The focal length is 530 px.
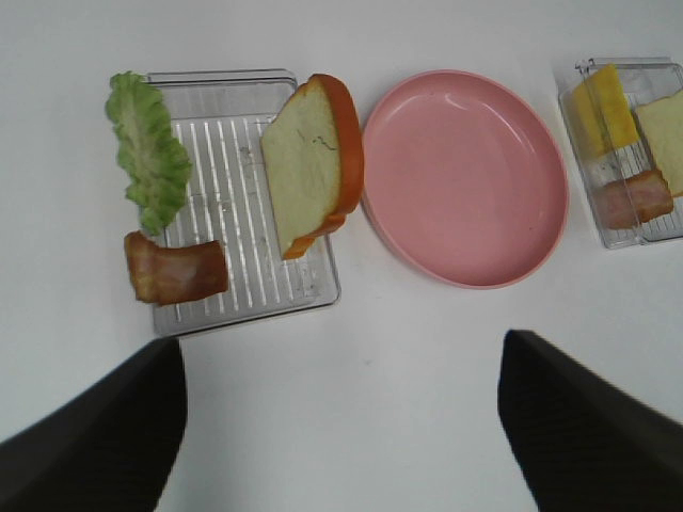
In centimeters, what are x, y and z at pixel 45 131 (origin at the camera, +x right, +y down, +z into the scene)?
(-22.5, -7.7, 40.7)

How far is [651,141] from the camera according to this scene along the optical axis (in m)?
0.577

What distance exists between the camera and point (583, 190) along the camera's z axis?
0.550 meters

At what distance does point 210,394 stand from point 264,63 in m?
0.289

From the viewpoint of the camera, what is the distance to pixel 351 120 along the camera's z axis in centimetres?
33.3

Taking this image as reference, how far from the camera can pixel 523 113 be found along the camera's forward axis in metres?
0.515

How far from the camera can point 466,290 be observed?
1.565ft

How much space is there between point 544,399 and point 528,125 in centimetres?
46.3

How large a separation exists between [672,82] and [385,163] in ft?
1.152

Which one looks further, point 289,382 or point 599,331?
point 599,331

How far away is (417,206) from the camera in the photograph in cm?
48.0

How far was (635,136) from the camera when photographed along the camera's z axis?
0.489 metres

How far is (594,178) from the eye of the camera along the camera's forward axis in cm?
54.0

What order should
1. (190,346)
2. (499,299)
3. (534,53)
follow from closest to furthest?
(190,346)
(499,299)
(534,53)

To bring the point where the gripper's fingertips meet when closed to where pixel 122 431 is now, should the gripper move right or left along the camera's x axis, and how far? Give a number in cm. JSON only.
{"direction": "left", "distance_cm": 3.6}

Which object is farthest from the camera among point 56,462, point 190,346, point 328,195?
point 190,346

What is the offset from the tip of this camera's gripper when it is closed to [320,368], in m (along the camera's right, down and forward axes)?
(-0.015, 0.076, 0.298)

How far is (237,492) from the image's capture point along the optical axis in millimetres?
377

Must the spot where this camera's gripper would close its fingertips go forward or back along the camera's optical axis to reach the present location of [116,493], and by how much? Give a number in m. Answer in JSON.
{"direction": "back", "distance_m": 0.034}

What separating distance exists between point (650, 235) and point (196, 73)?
1.402ft

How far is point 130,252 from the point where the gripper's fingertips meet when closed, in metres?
0.237

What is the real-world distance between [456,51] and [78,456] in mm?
547

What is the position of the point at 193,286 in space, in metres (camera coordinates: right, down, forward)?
(-0.111, 0.041, 0.403)

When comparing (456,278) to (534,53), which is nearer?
(456,278)

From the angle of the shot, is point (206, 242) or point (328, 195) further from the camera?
point (206, 242)

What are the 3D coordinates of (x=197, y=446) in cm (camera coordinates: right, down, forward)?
(-10.1, 15.2, 37.8)

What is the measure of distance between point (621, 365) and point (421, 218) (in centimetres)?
24.1
